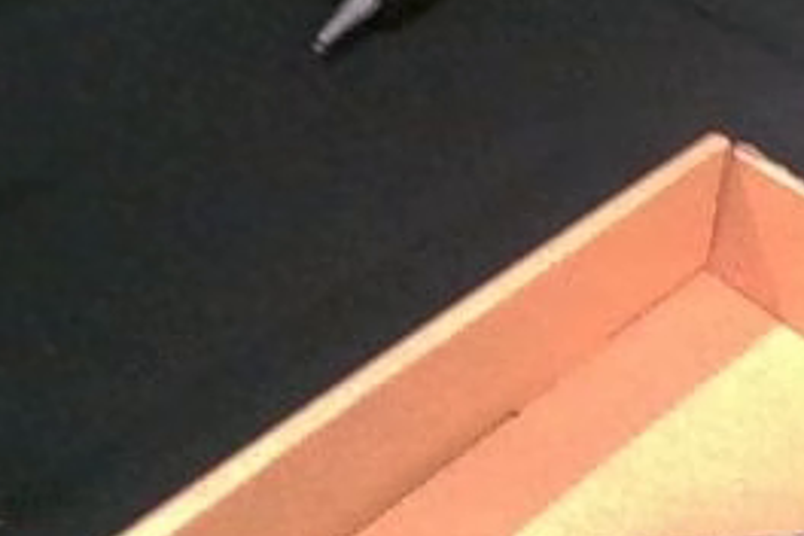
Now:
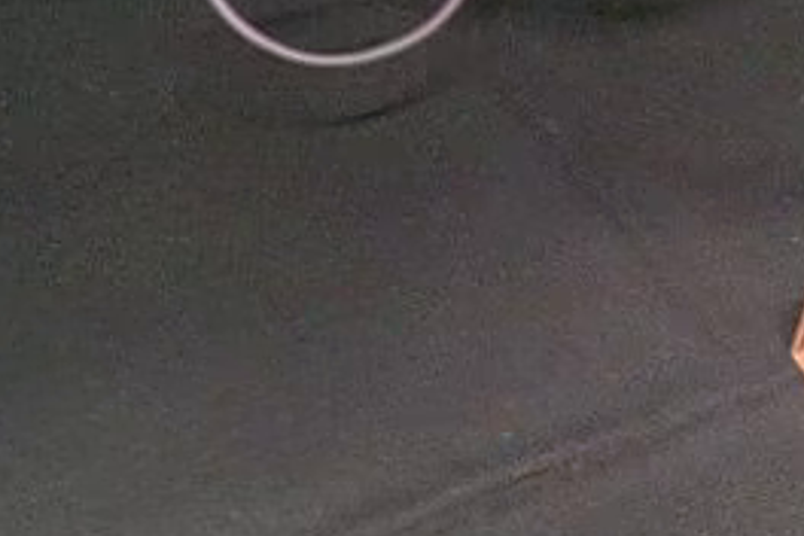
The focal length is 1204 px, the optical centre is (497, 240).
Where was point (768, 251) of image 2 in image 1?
out of view
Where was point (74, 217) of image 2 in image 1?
out of view
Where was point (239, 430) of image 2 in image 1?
out of view
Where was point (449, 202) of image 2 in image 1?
out of view
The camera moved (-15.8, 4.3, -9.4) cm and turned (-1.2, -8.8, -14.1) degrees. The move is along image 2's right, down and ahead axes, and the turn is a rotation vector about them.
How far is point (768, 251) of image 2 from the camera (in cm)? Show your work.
In image 1: out of view, so can't triangulate
Estimated depth: about 33.6 cm
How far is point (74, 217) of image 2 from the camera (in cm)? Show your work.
In image 1: out of view, so can't triangulate
Estimated depth: about 32.4 cm
